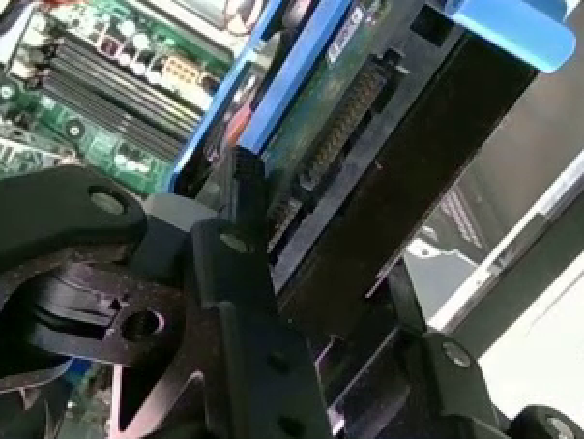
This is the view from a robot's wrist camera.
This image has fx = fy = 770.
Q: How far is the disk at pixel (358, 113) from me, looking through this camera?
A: Around 13.9 cm.
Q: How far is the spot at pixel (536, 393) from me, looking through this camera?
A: Around 57.0 cm.
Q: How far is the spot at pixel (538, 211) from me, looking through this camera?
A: Around 31.0 cm.
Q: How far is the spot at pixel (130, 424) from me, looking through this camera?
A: Around 11.3 cm.
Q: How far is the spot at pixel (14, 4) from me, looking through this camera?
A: Around 40.4 cm.
